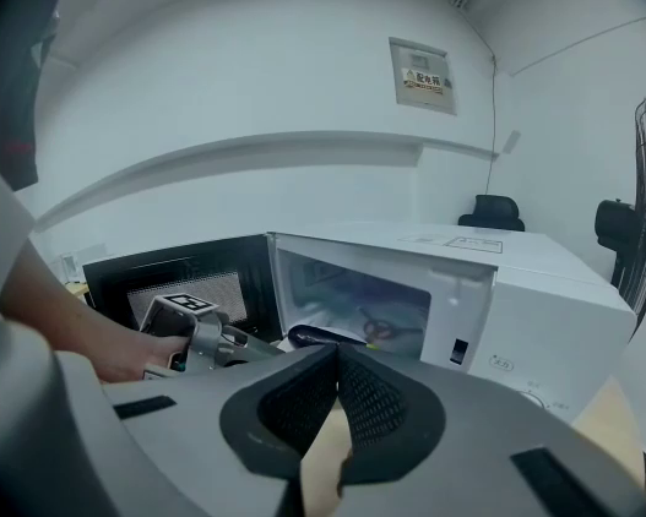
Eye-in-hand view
What's the camera's distance to the eggplant near (323, 335), in cm? Answer: 27.2 cm.
I'm wondering how far the eggplant near (323, 335) is from the spot at (299, 213). (in cm) Answer: 97.5 cm.
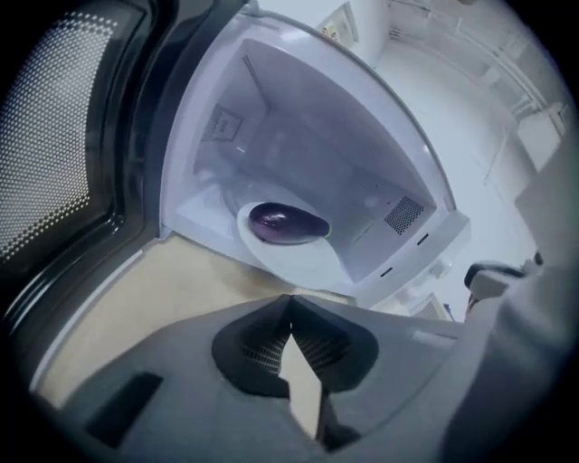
What's the camera's distance to the eggplant near (288, 223), in cm? Answer: 14.3 cm.
I'm wondering how far the spot at (256, 150) is from the spot at (404, 139). (in cm) Answer: 31.6 cm.
